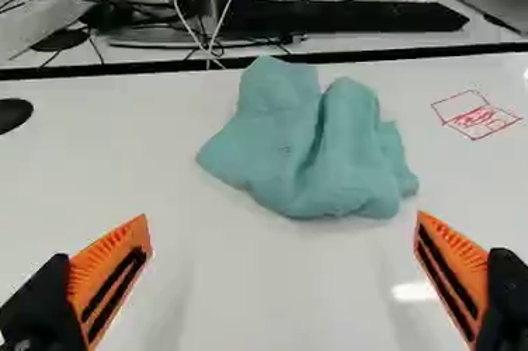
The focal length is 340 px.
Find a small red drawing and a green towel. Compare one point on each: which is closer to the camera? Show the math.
Small red drawing: at (466, 113), depth ≈ 42.9 cm
Green towel: at (313, 155), depth ≈ 32.9 cm
Comparison: 32.9 < 42.9
Closer to the camera: green towel
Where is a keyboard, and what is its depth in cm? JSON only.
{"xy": [257, 17], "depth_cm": 57.6}
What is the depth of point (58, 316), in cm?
11.1
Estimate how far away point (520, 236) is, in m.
0.29
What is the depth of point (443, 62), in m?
0.53
